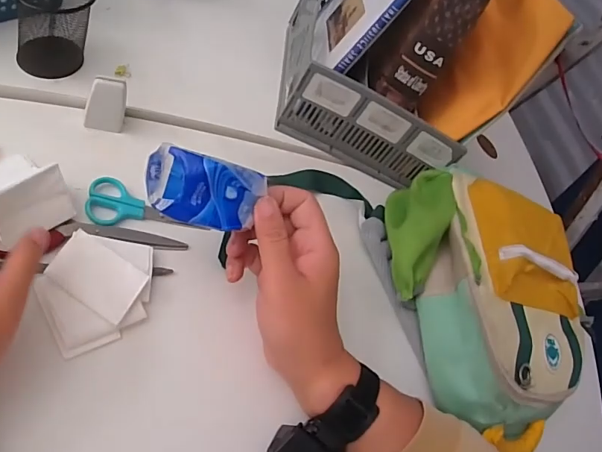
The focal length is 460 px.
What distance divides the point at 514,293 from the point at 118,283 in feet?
1.338

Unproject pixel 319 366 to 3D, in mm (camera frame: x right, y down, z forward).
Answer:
(18, 105, 342)

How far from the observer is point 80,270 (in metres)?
0.327

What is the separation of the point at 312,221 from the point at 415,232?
166mm

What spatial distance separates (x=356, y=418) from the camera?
339 mm

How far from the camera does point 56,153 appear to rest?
403 millimetres

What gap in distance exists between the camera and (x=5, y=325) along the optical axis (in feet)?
0.747

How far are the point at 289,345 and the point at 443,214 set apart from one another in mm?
256

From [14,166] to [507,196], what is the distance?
547 mm

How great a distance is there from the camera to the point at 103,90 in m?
0.414

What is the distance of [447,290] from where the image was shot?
0.506 m

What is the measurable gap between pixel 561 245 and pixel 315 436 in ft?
1.349

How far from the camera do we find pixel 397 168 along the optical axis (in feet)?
1.988

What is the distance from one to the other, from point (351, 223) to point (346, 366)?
215mm

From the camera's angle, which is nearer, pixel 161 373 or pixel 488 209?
pixel 161 373

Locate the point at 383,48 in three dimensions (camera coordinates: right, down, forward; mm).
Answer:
(121, -222, 559)

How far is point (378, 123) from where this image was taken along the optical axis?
0.549 m

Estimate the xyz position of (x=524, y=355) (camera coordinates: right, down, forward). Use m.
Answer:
(0.249, 0.125, 0.431)

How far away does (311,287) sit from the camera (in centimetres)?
34.6
